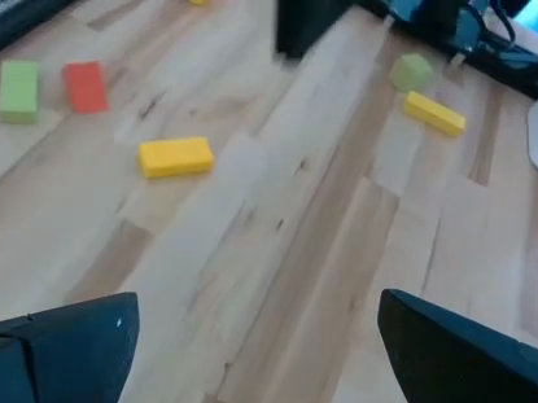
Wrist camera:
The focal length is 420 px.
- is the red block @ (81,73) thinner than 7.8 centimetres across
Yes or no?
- Yes
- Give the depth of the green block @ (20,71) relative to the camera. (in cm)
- It's roughly 36.8 centimetres from the lens.
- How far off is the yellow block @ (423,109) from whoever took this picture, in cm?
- That's 48.3 centimetres.
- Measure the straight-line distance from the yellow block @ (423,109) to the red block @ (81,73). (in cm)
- roughly 37.5 centimetres
